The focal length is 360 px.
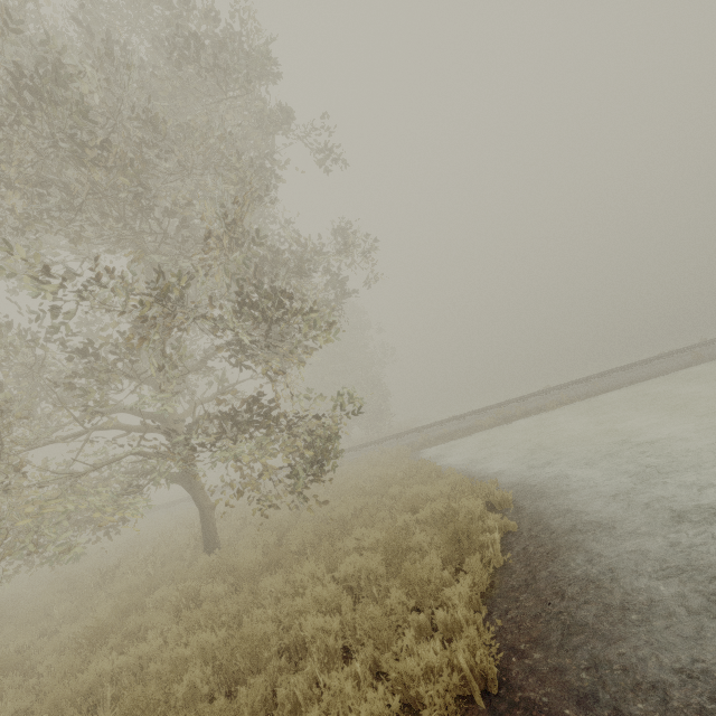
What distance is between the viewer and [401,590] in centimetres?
484

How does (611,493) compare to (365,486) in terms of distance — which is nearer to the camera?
(611,493)

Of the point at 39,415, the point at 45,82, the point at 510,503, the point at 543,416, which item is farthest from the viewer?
the point at 543,416

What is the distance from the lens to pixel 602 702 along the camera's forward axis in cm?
297

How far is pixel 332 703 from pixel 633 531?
4.95 metres

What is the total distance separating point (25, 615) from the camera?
8.45m

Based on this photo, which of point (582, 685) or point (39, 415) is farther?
point (39, 415)

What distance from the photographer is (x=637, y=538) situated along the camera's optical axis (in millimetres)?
5230

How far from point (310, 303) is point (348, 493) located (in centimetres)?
624

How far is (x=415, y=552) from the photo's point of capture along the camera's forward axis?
6.69 meters

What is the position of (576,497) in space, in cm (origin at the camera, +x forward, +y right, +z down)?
(734, 448, 285)

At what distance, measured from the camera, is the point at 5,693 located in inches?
215

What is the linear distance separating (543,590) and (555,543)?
4.36 feet

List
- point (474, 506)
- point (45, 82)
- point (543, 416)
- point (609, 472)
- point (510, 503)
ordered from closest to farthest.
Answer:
point (45, 82)
point (474, 506)
point (510, 503)
point (609, 472)
point (543, 416)

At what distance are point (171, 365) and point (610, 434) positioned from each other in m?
13.5

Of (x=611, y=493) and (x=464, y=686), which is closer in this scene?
(x=464, y=686)

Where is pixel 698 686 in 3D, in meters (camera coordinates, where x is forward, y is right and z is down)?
(2.89, 2.75, 2.65)

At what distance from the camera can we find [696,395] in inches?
607

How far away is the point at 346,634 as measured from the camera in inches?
169

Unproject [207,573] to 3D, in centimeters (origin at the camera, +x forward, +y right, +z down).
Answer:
(752, -316, 452)

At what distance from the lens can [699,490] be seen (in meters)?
6.20

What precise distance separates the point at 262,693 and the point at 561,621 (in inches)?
129
